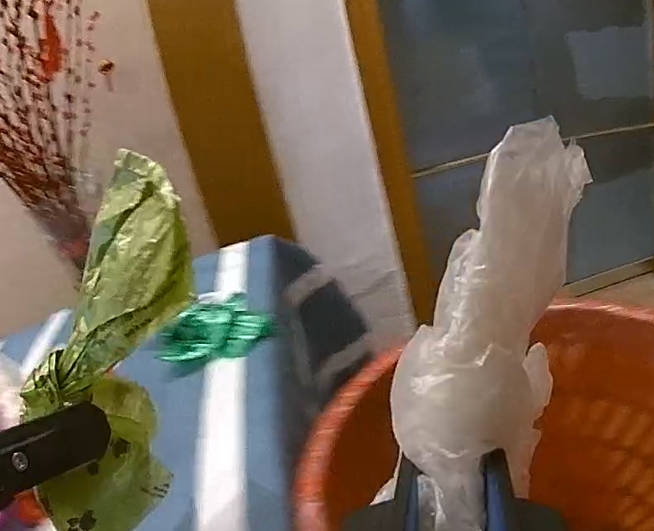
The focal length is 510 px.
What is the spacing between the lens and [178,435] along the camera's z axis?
0.31 meters

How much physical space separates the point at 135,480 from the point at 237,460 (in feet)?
0.38

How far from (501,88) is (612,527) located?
1197 millimetres

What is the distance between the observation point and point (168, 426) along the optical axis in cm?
32.5

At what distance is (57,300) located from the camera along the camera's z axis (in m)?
1.03

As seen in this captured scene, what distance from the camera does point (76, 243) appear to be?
0.69 m

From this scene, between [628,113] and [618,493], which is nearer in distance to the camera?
[618,493]

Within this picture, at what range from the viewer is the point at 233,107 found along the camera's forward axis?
931 millimetres

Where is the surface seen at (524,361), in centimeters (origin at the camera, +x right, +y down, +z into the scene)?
(4.7, 2.3, 11.4)

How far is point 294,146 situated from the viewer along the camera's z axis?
0.99m

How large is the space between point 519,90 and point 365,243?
656mm

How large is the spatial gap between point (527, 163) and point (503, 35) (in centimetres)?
133.1

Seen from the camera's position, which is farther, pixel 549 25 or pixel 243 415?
pixel 549 25

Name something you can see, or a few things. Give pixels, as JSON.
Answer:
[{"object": "clear plastic bag", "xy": [498, 299]}]

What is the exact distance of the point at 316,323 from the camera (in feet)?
2.17

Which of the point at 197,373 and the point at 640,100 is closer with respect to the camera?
the point at 197,373

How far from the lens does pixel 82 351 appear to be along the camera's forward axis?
14.5cm

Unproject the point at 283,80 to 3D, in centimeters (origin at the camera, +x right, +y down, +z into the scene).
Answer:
(-9.8, -35.7, 93.7)
